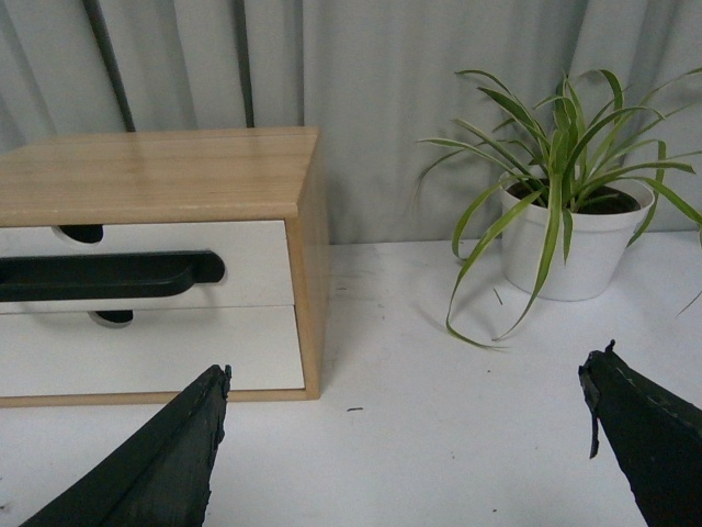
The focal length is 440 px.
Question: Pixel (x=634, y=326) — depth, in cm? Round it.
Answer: It's 53 cm away.

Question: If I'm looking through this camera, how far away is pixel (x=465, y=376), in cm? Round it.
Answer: 47 cm.

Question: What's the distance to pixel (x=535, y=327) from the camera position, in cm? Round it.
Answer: The camera is 53 cm from pixel (x=535, y=327).

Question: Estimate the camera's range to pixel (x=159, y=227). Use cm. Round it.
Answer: It's about 33 cm away.

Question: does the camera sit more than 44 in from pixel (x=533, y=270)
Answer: no

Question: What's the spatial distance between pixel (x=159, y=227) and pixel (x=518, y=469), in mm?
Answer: Estimated: 355 mm.

